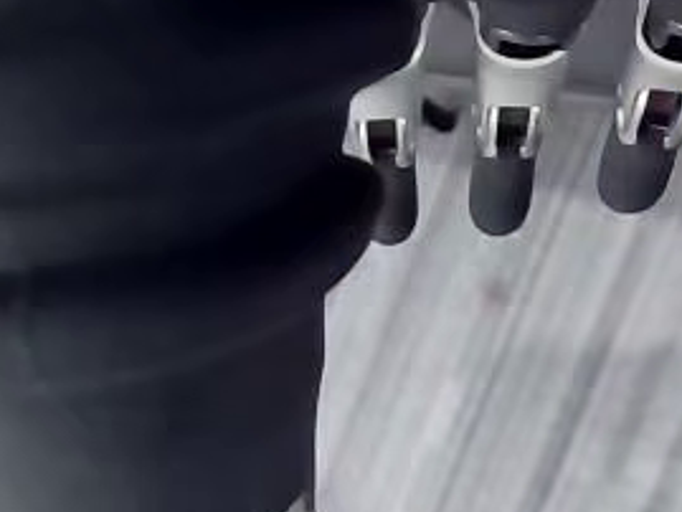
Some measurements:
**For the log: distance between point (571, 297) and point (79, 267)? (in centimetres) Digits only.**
75

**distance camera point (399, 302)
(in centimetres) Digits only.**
93

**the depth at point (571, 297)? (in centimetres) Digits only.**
78

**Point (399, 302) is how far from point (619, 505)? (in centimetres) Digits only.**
37

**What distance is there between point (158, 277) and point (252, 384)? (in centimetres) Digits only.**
2

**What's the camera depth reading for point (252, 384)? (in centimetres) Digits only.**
9

